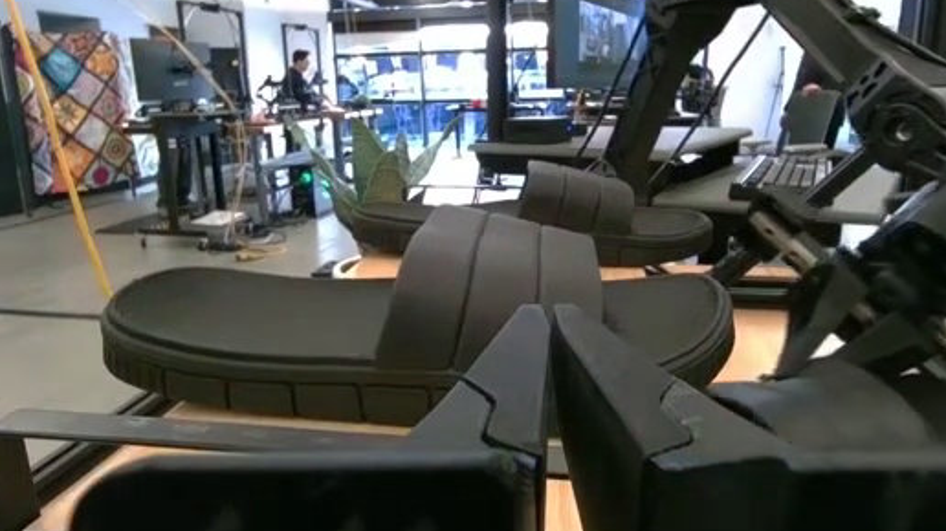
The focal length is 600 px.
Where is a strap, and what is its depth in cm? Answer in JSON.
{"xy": [490, 262], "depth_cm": 21.7}
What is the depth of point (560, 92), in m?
1.26
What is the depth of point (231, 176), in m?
4.65
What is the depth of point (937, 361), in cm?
32.9
